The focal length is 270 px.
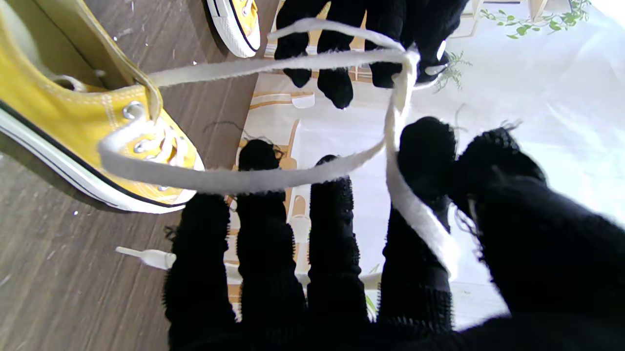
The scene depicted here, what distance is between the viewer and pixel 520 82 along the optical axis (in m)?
0.569

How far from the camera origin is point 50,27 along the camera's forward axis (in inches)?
5.83

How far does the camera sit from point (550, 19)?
607mm

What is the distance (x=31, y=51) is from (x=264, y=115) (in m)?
0.388

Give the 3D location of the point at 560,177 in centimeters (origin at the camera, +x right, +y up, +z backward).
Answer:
(46.8, 0.5, -49.1)

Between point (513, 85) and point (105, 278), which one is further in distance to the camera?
point (513, 85)

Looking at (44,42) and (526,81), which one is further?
(526,81)

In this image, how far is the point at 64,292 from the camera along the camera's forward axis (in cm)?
19.7

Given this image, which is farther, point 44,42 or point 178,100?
point 178,100

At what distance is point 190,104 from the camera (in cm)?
32.0

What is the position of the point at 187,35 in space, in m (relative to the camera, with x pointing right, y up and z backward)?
(-0.142, 0.168, -0.307)

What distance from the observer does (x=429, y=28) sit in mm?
157

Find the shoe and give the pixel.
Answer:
(89, 131)

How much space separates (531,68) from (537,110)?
10.6 centimetres

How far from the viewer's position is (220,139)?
1.398 ft

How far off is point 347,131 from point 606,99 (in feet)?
1.814

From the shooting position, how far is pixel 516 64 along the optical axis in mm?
582

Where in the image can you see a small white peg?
(147,258)

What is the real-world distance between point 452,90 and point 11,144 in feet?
2.134
